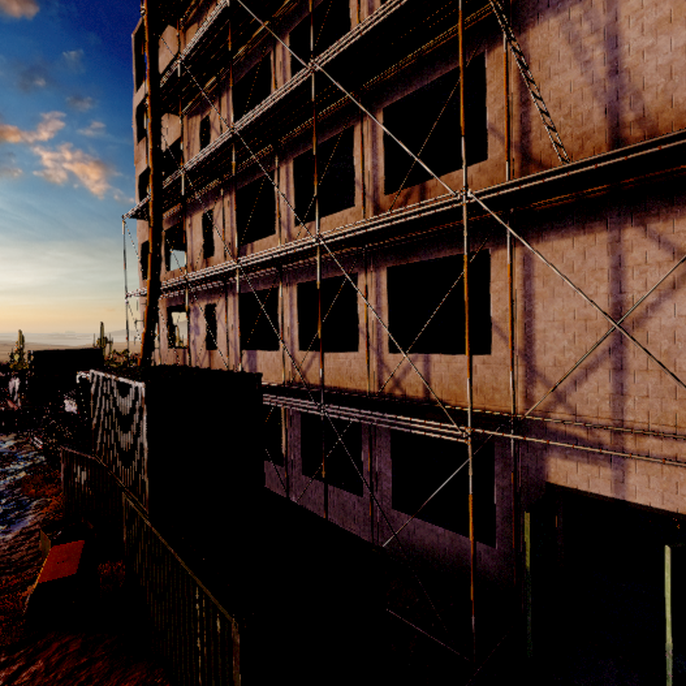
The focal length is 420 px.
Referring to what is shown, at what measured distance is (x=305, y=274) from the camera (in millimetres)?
13211

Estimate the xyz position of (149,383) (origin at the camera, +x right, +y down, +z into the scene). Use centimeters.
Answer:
(-369, 77, 827)

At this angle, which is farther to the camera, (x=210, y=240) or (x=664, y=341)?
(x=210, y=240)

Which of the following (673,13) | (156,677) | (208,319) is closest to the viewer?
(673,13)

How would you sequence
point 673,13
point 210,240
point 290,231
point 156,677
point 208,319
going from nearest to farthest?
point 673,13
point 156,677
point 290,231
point 208,319
point 210,240

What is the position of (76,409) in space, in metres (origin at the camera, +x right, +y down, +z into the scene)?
(-14.78, 3.70, 24.32)

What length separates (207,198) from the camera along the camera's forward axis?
1842 cm

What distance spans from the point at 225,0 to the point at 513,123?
10.5 metres

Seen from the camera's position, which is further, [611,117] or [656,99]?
[611,117]

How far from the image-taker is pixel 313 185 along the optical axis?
1727 cm

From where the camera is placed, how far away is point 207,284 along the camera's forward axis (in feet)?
59.4

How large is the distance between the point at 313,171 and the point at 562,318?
1157 centimetres

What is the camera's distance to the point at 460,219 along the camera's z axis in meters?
8.25

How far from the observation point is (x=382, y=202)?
10.6 meters

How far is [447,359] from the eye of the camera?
9235mm

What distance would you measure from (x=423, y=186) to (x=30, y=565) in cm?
1428

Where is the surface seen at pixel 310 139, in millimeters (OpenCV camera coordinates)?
(-958, -6194, 12772)

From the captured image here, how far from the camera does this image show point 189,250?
66.0 ft

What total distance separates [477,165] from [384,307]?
3.92 meters

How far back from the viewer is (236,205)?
12795 millimetres

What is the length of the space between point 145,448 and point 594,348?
8.42 m

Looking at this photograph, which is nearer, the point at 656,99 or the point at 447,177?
the point at 656,99

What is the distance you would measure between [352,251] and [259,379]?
4.39m
